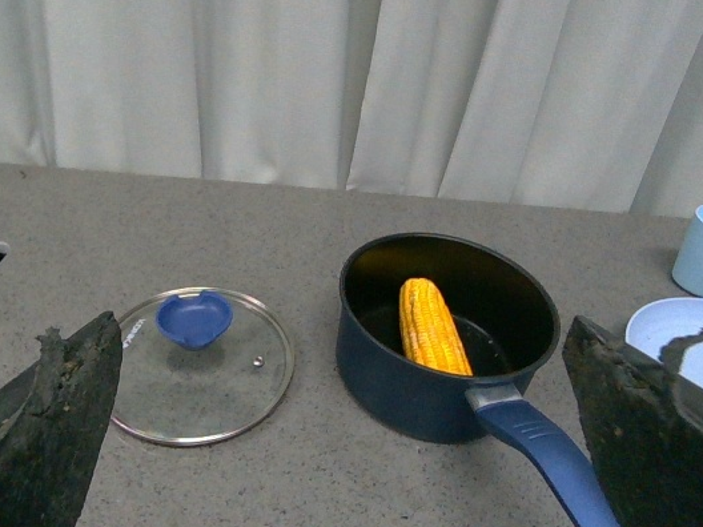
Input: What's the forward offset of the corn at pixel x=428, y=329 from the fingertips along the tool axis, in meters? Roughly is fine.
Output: About 0.25m
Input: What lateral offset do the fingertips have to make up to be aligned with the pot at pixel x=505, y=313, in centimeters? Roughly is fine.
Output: Right 18cm
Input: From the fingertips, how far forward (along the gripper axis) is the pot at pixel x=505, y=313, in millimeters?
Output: About 295mm
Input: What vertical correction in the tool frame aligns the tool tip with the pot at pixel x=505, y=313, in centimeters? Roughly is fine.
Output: Down 23cm
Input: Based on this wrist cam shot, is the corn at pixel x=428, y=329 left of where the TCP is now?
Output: Nope
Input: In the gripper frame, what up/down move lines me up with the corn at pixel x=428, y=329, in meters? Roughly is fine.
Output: Down 0.21m
